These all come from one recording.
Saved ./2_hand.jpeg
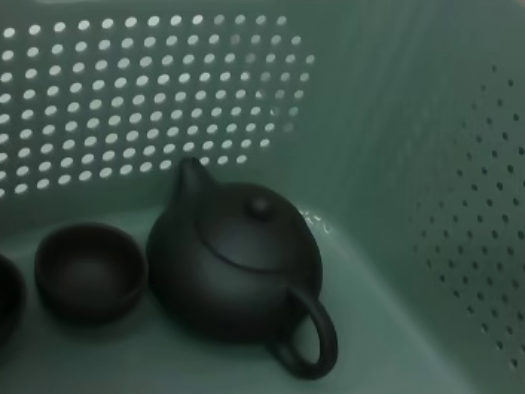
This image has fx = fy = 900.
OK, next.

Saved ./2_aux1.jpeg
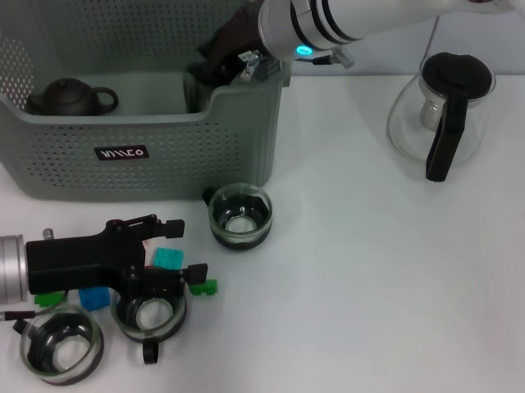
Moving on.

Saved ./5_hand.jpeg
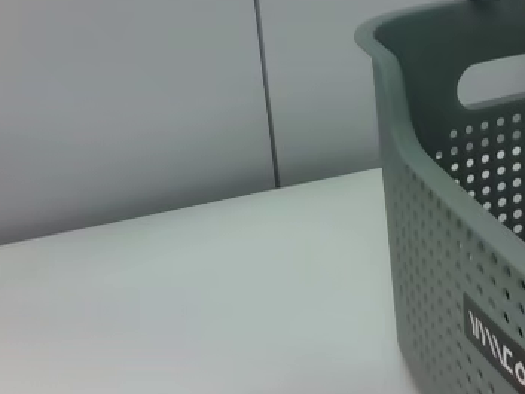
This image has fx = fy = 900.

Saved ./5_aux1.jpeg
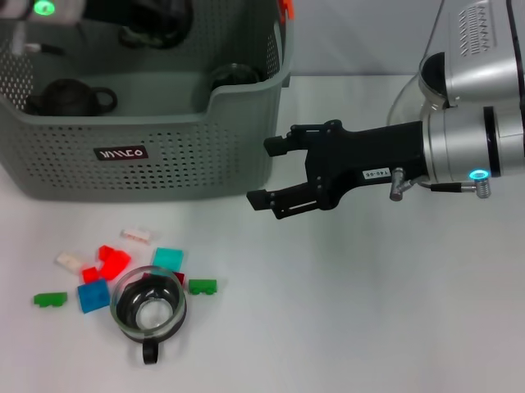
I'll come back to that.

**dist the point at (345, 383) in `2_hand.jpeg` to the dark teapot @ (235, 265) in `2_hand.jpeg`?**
8.0 cm

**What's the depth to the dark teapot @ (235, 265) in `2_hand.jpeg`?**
38.3 cm

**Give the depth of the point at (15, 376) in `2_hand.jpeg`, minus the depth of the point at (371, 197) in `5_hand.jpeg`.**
-34.0 cm

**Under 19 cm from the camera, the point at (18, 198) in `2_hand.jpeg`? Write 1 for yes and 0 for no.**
0

